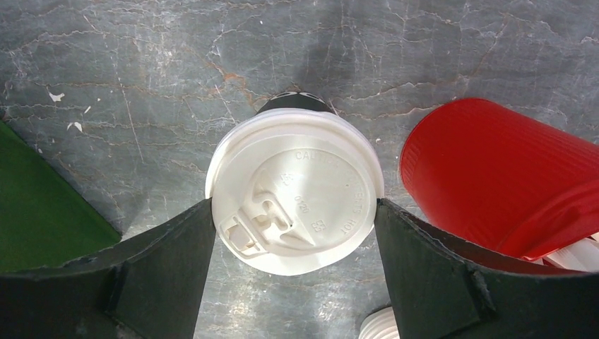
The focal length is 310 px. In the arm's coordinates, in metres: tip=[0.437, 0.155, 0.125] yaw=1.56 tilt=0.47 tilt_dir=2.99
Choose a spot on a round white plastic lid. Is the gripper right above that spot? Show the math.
Round white plastic lid: pixel (294, 178)
Spot straight below the gripper: (294, 204)
Gap right in the image ≈ 0.000 m
Gap up in the image ≈ 0.016 m
Image right, in the arm's axes = (cos(yaw), sin(yaw)) = (cos(1.56), sin(1.56)) = (0.011, 1.000)
Image up, in the arm's axes = (-sin(yaw), cos(yaw)) = (-1.000, 0.011)
Move = gap right × image right + gap up × image up = 0.000 × (0.011, 1.000) + 0.016 × (-1.000, 0.011) = (-0.016, 0.000) m
Target = tip + move = (0.437, 0.155) + (-0.016, 0.000) = (0.421, 0.155) m
Distance to move = √((-0.016)² + 0.000²) = 0.016 m
Lined up (within 0.02 m)? 0.016 < 0.02, so yes
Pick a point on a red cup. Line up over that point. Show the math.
Red cup: pixel (500, 173)
Spot straight below the gripper: (294, 204)
Gap right in the image ≈ 0.115 m
Gap up in the image ≈ 0.007 m
Image right, in the arm's axes = (cos(yaw), sin(yaw)) = (cos(1.56), sin(1.56)) = (0.011, 1.000)
Image up, in the arm's axes = (-sin(yaw), cos(yaw)) = (-1.000, 0.011)
Move = gap right × image right + gap up × image up = 0.115 × (0.011, 1.000) + 0.007 × (-1.000, 0.011) = (-0.006, 0.115) m
Target = tip + move = (0.437, 0.155) + (-0.006, 0.115) = (0.431, 0.270) m
Distance to move = √((-0.006)² + 0.115²) = 0.115 m
Lined up to begin with (within 0.02 m)? 0.115 ≥ 0.02, so no
